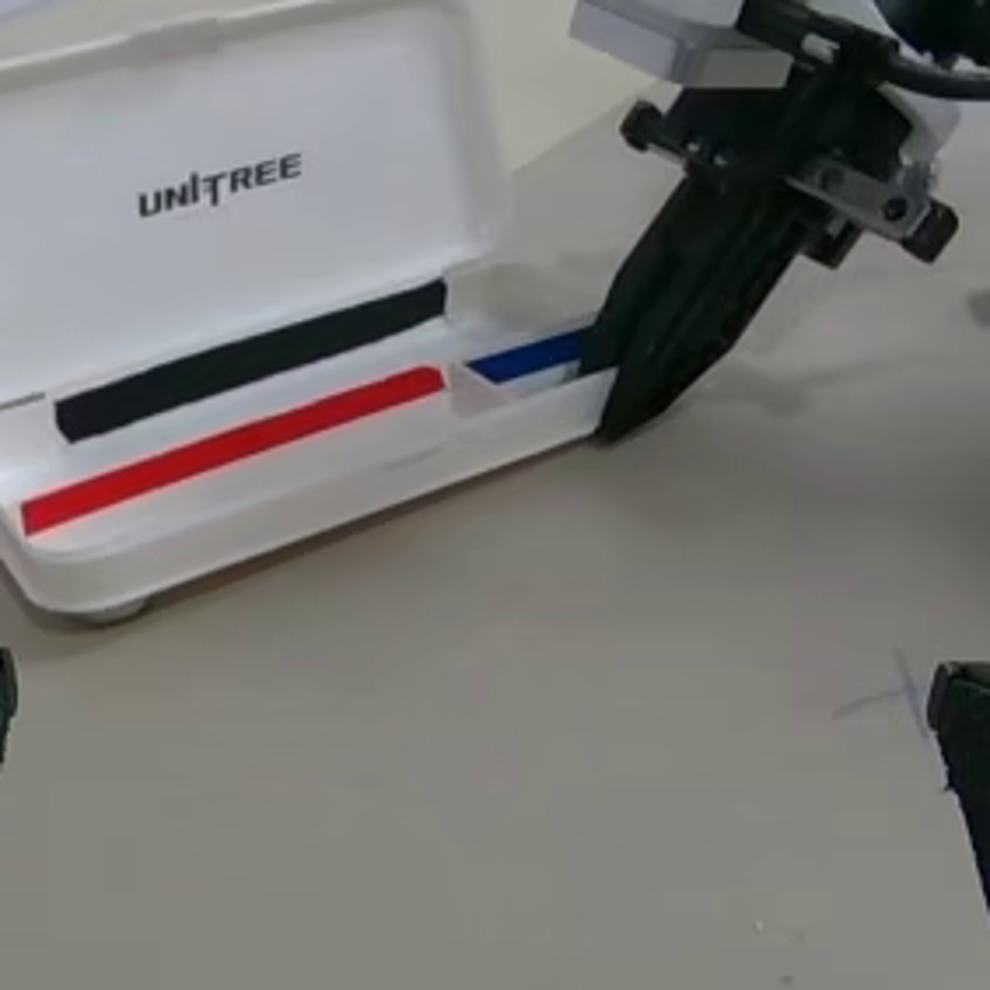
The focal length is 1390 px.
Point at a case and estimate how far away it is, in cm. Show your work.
Location: (180, 243)
Opposite edges: (143, 33), (324, 530)
Size in the image = sqrt((324 - 143)**2 + (530 - 33)**2) = 529 px
Physical size ~ 13.0 cm
Distance from the camera = focal length * physical size / size in the image = 1390 * 13.0 / 529 = 34.2 cm
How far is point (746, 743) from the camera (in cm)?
26.4
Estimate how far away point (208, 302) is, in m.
0.368
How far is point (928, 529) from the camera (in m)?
0.310
